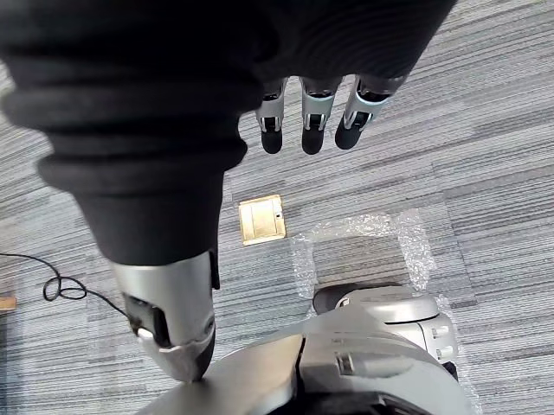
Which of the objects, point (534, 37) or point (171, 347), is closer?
point (171, 347)

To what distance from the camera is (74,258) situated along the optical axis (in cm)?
77.8

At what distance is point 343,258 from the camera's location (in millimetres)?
581

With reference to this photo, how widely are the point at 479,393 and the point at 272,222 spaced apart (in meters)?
0.52

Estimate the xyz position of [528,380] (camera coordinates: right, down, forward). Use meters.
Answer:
(0.479, 0.304, 0.466)

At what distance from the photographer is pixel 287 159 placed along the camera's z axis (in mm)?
653

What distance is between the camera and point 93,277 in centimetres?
74.3

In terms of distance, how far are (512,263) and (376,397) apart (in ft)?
2.00

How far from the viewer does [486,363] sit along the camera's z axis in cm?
48.9

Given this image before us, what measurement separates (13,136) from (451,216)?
1.53m

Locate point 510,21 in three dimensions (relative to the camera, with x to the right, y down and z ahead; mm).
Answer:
(549, -448, 575)

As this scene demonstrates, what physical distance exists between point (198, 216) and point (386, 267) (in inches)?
22.64

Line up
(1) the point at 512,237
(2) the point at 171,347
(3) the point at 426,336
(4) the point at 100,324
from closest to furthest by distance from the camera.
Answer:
(2) the point at 171,347 → (3) the point at 426,336 → (1) the point at 512,237 → (4) the point at 100,324

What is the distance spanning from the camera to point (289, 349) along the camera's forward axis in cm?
10.8

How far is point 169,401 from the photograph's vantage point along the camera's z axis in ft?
0.25

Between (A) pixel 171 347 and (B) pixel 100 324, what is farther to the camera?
(B) pixel 100 324

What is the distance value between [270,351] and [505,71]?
780 millimetres

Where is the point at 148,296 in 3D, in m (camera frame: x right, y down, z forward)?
(-0.030, 0.019, 0.064)

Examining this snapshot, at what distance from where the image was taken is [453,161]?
55.8 cm

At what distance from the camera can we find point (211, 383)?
0.273 ft

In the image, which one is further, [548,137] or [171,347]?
[548,137]

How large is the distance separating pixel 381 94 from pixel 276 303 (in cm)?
54.2

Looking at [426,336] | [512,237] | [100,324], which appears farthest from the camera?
[100,324]
